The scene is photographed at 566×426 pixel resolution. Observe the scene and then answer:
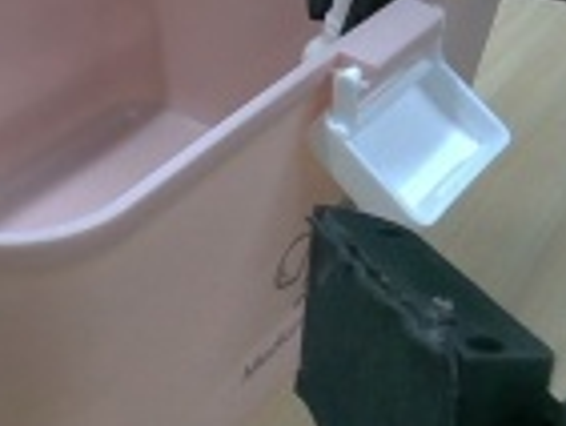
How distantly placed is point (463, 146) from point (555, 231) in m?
0.161

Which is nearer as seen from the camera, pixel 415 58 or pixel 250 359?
pixel 415 58

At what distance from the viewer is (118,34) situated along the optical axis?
368mm

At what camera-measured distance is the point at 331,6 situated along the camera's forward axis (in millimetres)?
280

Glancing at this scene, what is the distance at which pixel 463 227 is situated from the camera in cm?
35.9

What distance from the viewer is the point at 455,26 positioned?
9.79 inches

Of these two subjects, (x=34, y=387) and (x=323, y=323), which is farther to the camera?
(x=34, y=387)

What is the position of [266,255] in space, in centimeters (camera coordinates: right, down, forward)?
(-0.5, 1.0, 20.7)

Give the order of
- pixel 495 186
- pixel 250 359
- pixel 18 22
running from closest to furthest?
pixel 250 359 → pixel 18 22 → pixel 495 186

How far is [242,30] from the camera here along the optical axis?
356mm

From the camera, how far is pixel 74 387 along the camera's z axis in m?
0.160

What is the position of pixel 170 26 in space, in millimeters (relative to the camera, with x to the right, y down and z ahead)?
(-48, -80, 373)

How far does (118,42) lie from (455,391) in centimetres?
31.9

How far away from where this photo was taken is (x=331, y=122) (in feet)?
0.617

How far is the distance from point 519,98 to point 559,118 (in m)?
0.020

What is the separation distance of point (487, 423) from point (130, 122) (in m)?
0.319

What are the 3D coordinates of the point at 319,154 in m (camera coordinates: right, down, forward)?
(0.007, -0.012, 0.194)

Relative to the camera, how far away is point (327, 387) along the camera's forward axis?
0.323 feet

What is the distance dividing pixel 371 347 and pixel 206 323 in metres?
0.110

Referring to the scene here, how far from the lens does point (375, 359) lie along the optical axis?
89 millimetres

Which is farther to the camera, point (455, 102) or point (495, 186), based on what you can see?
point (495, 186)

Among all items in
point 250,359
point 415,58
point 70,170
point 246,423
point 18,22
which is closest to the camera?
point 415,58

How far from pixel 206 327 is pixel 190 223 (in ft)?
0.131
